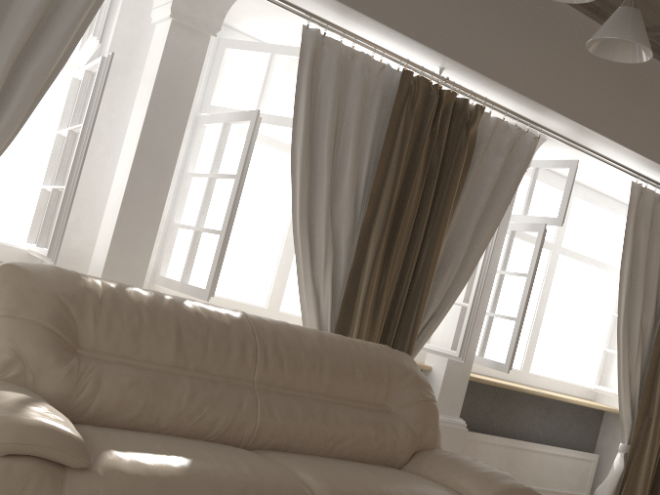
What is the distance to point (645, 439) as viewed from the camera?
17.6ft

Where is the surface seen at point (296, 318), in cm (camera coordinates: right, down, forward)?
(-19, 42, 503)

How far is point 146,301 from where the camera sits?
299 cm

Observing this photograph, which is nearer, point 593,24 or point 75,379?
point 75,379

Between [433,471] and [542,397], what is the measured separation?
2.96 metres

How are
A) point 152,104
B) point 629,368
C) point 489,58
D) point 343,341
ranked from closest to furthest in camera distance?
point 343,341
point 152,104
point 489,58
point 629,368

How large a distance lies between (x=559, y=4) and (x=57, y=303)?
309cm

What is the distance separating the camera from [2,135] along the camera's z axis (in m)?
3.32

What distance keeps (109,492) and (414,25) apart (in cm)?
266

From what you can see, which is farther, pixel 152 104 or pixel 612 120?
pixel 612 120

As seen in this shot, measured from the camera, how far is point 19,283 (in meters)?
2.76

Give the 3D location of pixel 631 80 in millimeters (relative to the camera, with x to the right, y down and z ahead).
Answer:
(1706, -945, 4879)

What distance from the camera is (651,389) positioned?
5398 mm

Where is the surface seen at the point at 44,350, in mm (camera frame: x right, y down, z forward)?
(-860, 310, 2635)

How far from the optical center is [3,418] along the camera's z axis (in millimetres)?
2124

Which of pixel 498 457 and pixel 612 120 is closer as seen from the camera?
pixel 612 120

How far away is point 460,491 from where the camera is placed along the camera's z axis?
3109 mm

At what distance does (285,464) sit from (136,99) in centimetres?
208

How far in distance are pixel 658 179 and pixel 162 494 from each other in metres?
4.17

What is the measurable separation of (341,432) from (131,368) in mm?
835

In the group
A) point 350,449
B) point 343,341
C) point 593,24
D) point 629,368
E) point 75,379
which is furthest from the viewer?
point 629,368

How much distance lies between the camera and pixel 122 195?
13.0 feet

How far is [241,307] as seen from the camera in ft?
15.9
